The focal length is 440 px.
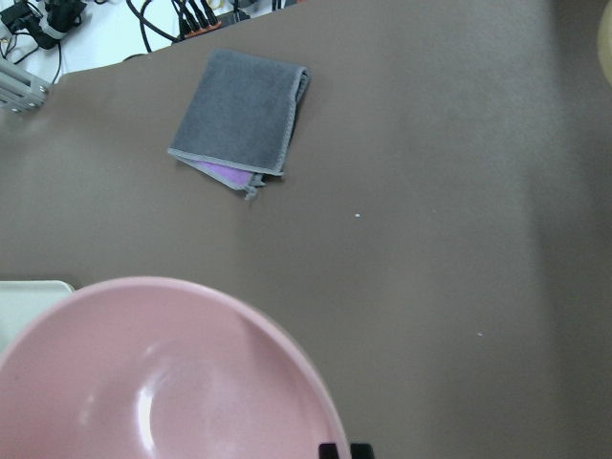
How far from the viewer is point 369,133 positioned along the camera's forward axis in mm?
380

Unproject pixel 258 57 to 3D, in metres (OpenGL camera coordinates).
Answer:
(-0.047, 0.165, -0.429)

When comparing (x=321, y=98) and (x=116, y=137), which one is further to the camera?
(x=116, y=137)

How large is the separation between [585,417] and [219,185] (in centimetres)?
34.6

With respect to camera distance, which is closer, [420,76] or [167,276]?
[420,76]

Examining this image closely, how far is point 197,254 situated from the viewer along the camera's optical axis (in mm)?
430

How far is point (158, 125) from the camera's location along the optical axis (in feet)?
1.601

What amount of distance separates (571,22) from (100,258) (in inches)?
19.22

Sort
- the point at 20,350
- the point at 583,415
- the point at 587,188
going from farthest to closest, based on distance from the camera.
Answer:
the point at 587,188
the point at 583,415
the point at 20,350

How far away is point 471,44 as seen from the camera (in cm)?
35.9

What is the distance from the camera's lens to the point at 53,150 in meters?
0.556

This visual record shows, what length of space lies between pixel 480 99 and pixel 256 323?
273 millimetres

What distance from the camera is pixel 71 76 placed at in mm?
565

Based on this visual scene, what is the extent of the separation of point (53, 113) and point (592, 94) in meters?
0.593

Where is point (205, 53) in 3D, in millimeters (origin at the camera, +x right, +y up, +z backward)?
(-111, 190, -480)

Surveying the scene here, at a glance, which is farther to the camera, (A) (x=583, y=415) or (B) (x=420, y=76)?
(B) (x=420, y=76)

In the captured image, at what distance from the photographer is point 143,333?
0.622ft

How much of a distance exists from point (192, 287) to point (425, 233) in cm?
21.8

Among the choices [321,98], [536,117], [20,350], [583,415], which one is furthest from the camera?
[321,98]

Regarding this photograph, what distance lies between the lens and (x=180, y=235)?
0.444m

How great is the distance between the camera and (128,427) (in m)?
0.198

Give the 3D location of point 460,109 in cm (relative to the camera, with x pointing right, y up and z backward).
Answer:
(12.2, 9.4, -35.2)

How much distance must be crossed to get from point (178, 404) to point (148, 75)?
423mm
